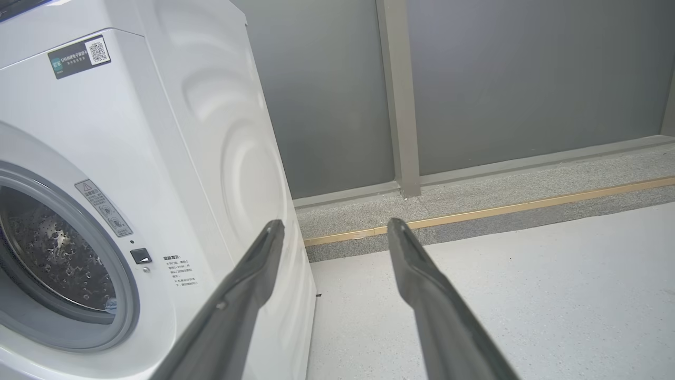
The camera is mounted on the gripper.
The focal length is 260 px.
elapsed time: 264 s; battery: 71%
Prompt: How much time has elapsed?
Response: 264 s

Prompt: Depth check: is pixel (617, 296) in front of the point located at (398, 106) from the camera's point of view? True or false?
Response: true

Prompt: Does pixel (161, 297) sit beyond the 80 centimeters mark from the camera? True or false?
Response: false

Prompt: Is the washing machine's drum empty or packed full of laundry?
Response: It looks mostly empty

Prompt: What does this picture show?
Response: A gripper's two grey fingers point toward a pale floor beside a white front-loading washing machine, with grey panels and a speckled ledge behind.

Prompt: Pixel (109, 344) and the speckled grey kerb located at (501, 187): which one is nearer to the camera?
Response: pixel (109, 344)

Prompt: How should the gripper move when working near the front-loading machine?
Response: Move slowly and keep the fingers from knocking against its white side panel or the round door opening.

